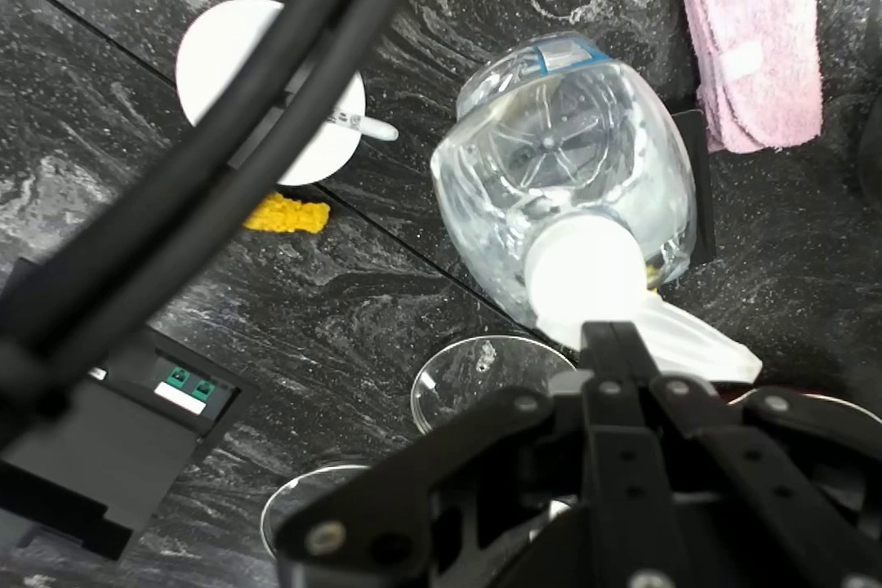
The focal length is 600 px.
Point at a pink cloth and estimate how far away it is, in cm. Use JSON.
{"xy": [759, 96], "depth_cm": 40.5}
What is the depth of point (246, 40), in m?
0.396
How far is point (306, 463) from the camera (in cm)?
65.3
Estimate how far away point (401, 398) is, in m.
0.598
